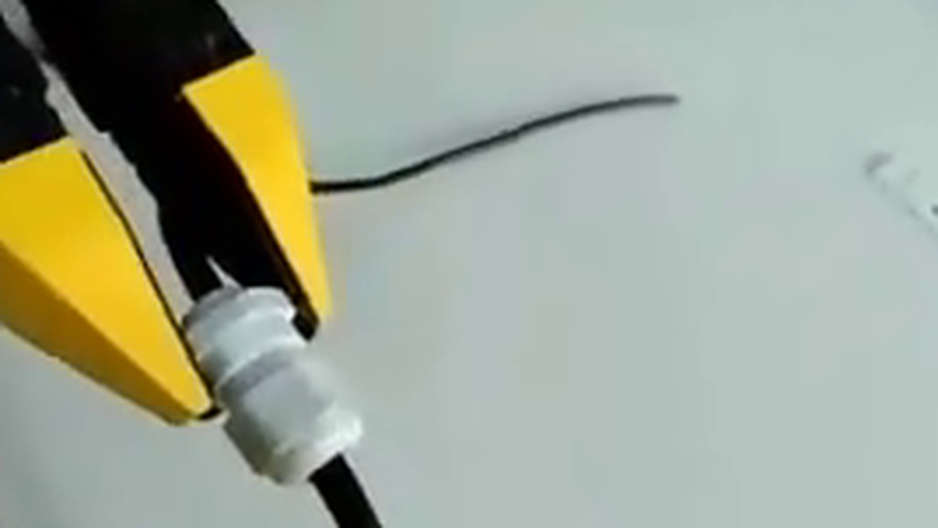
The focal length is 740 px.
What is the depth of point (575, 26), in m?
0.536
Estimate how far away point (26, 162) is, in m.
0.101
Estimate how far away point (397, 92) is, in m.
0.450
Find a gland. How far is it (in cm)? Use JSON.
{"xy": [271, 386], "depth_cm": 11.0}
